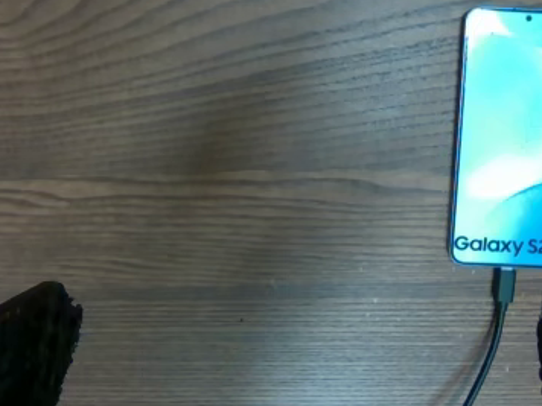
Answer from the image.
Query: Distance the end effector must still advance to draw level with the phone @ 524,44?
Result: 21.9 centimeters.
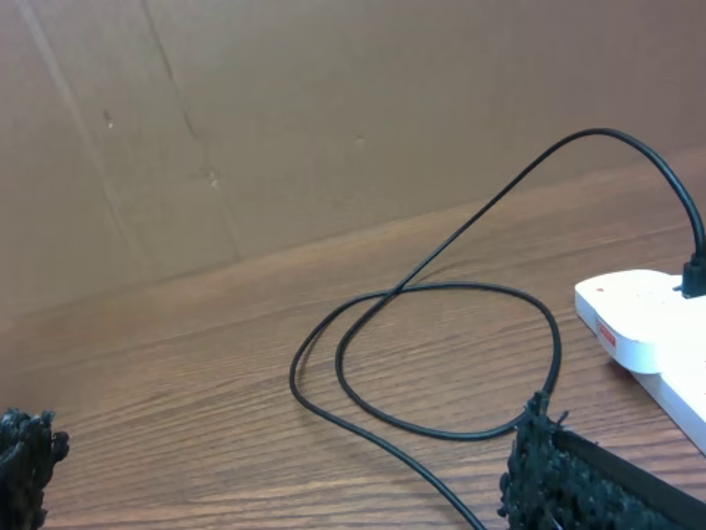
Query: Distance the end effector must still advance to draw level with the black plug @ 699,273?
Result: 16.3 centimeters.
